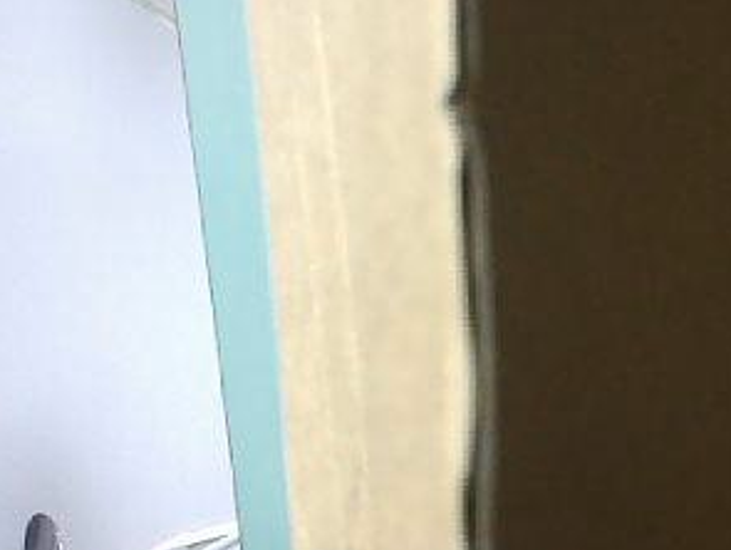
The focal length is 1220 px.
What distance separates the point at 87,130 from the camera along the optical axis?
9.068 ft

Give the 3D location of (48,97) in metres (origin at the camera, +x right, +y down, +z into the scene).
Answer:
(-0.752, -0.419, 2.947)

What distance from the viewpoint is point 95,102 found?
107.14 inches

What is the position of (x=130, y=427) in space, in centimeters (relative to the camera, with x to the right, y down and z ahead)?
(-50.3, 32.7, 261.3)

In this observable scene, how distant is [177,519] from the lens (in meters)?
2.449

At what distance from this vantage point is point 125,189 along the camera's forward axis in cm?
261.4

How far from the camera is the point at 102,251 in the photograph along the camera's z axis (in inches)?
106.93

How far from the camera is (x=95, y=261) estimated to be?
2.755 m

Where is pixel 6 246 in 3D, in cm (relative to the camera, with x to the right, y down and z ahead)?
(-93.4, -7.3, 321.4)

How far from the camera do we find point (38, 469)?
3.071 meters

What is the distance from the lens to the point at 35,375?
3.052 m

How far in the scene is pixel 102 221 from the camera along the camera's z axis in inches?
106.80
